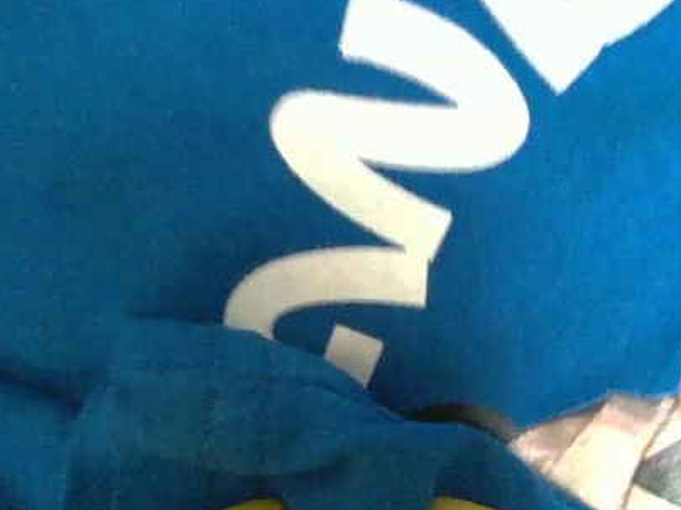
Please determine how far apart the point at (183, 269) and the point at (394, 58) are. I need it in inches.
Around 1.5 in.
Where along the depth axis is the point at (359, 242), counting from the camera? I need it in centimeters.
The point at (359, 242) sits about 8.7 cm away.
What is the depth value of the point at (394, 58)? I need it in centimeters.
Somewhere near 8.1 cm.
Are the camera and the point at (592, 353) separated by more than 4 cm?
yes
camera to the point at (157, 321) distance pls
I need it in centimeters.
I'd say 9.1 cm.
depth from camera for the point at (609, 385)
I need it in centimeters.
Looks like 8.6 cm.
